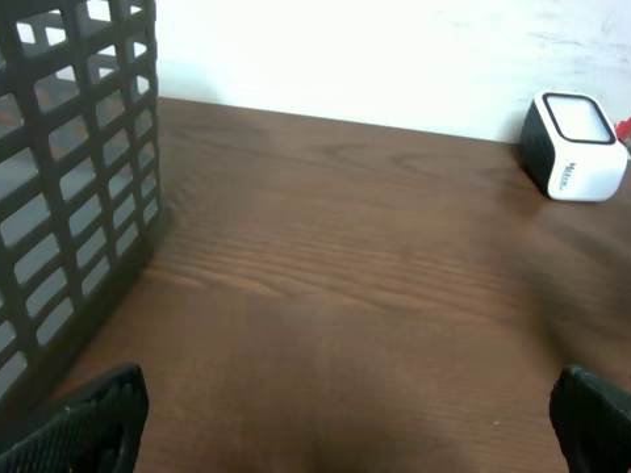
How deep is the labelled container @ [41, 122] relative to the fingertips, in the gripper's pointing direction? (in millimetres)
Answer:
~111 millimetres.
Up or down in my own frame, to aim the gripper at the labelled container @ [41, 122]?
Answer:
Up.
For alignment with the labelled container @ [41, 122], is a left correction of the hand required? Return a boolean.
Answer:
True
